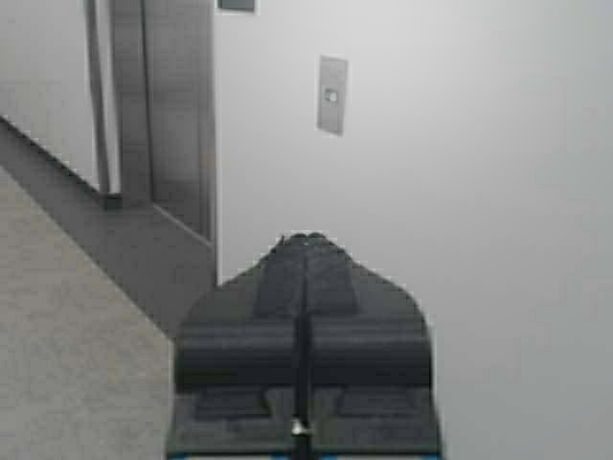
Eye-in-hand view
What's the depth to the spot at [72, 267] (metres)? 2.38 metres.
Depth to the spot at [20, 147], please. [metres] 3.77 metres.
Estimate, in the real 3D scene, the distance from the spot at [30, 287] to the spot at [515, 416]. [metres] 1.78 metres.
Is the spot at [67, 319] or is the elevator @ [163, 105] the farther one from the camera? The elevator @ [163, 105].
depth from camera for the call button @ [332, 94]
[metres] 1.44 metres.
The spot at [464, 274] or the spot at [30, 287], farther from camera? The spot at [30, 287].
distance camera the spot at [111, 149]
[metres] 2.96 metres.
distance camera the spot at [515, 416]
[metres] 1.24 metres.
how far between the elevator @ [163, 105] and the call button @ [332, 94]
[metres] 1.48 metres.
